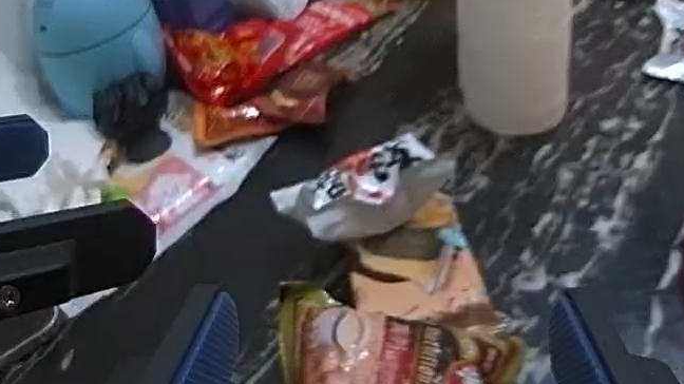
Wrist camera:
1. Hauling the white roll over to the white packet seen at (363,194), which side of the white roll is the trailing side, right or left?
Right
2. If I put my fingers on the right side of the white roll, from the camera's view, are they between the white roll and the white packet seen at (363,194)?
No
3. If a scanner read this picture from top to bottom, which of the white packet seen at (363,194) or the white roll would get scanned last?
The white packet
